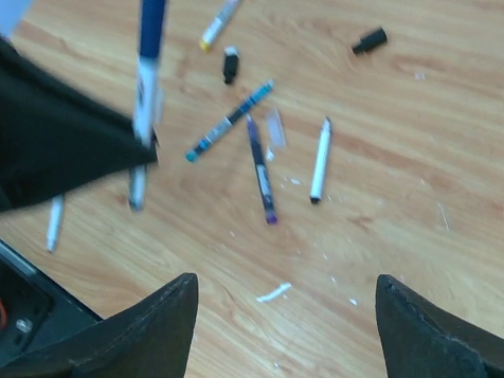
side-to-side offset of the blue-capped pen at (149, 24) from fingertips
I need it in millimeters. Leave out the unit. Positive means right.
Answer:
-59
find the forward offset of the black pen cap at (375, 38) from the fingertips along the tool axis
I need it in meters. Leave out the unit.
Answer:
0.315
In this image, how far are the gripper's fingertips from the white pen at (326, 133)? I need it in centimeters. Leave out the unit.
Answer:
26.8
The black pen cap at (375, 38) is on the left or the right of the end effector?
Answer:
right
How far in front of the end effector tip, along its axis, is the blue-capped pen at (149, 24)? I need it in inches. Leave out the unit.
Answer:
4.5
